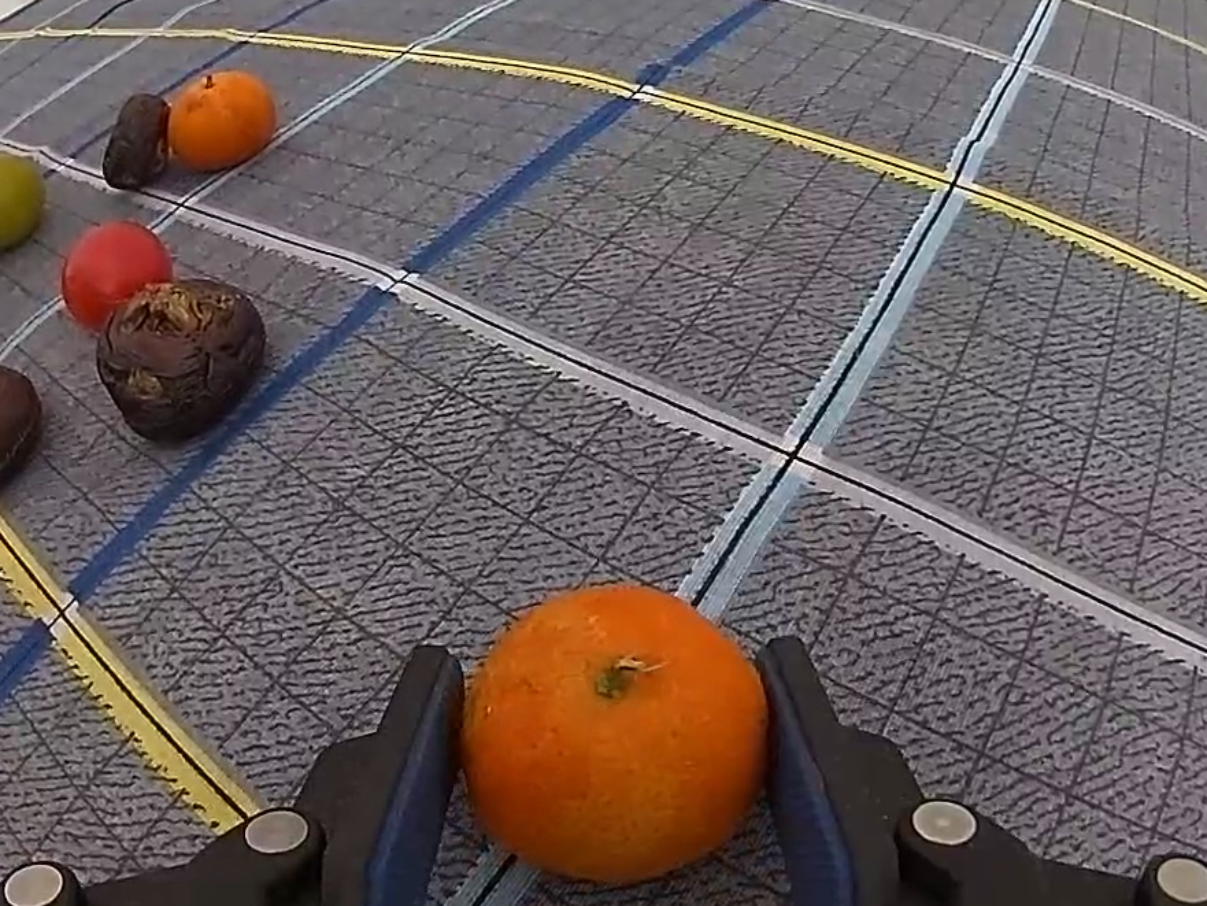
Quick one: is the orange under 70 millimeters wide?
yes
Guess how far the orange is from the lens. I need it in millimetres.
95
